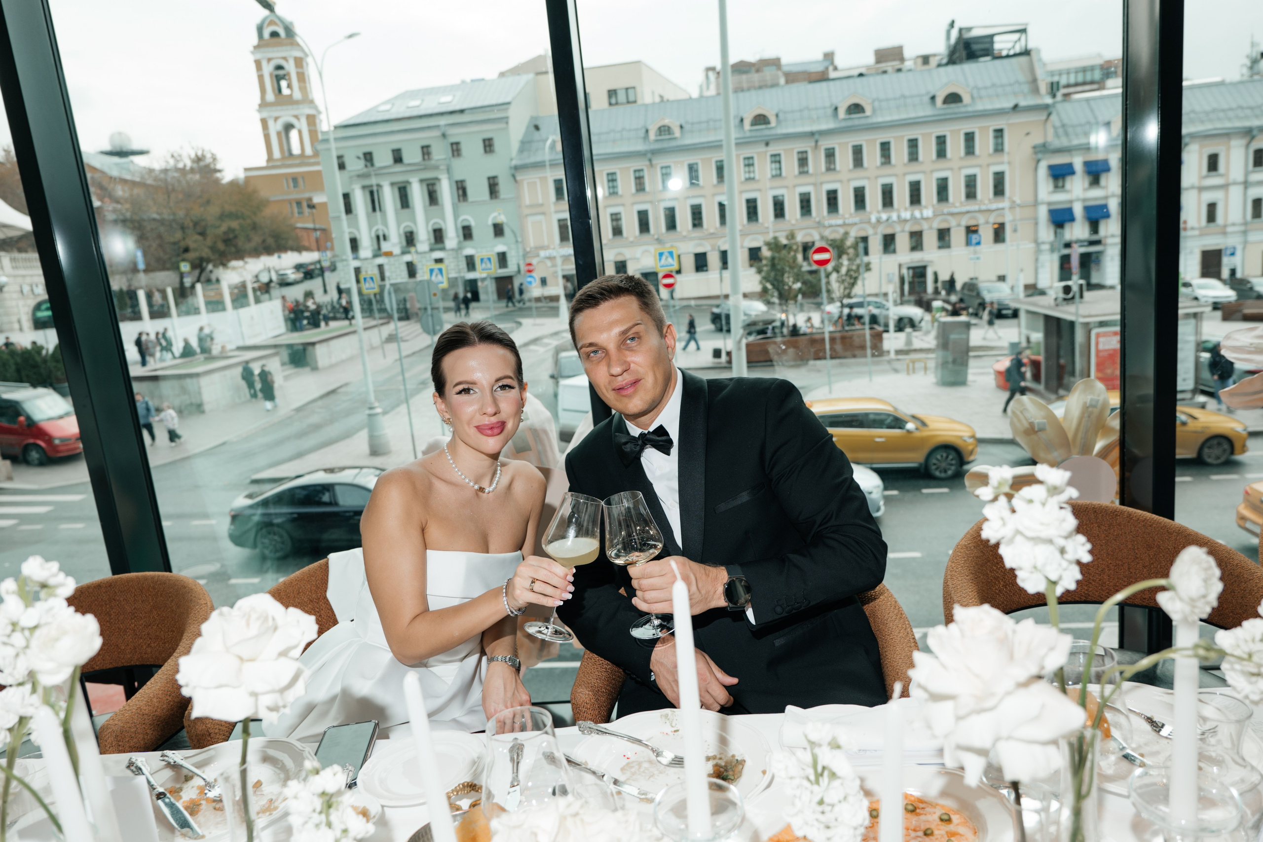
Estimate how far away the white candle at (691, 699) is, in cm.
88.9
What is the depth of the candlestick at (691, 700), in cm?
88.9
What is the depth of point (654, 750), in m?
1.077
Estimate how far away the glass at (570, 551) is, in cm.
125.5
